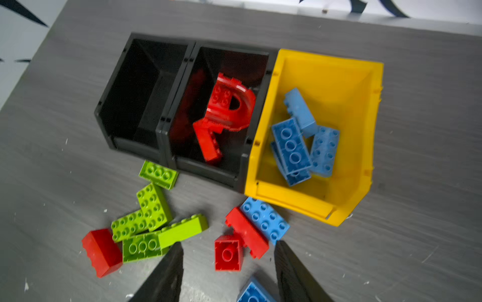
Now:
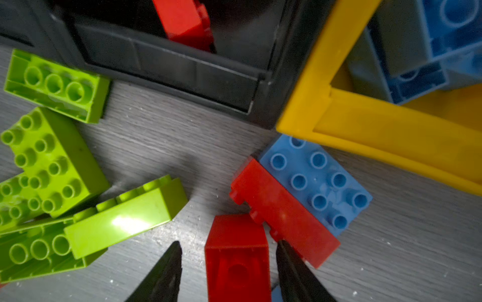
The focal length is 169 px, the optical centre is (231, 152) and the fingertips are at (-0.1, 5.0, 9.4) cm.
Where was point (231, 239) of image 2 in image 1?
[224, 240]
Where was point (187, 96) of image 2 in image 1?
[210, 180]
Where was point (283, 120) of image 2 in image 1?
[245, 190]
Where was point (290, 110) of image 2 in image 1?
[246, 187]
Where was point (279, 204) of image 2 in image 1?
[245, 226]
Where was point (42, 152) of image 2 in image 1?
[151, 201]
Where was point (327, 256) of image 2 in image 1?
[264, 252]
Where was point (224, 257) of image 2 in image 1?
[221, 246]
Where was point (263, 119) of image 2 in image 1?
[239, 190]
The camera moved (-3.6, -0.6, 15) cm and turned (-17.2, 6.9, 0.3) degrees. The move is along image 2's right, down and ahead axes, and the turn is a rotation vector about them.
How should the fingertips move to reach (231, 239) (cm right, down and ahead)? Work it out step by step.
Same point in image 1: (224, 240)
Lens distortion: small, but non-square pixels can throw off triangulation
Depth by eye ≈ 8.7 cm
Right of the camera ≈ 0.0 cm
Down from the camera ≈ 4.2 cm
Offset = (right, down, depth) - fingertips = (0.0, 4.2, 8.7) - (-0.1, 5.0, 9.4) = (0.1, -0.8, -0.7) cm
If I closed now, would that point be between the fingertips? maybe
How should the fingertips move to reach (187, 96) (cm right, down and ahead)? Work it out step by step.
Same point in image 1: (210, 180)
Lens distortion: small, but non-square pixels can throw off triangulation
Depth by eye ≈ 8.9 cm
Right of the camera ≈ -2.3 cm
Down from the camera ≈ -2.8 cm
Offset = (right, down, depth) - fingertips = (-2.3, -2.8, 8.9) - (-0.1, 5.0, 9.4) = (-2.2, -7.8, -0.5) cm
If I closed now, would that point be between the fingertips? no
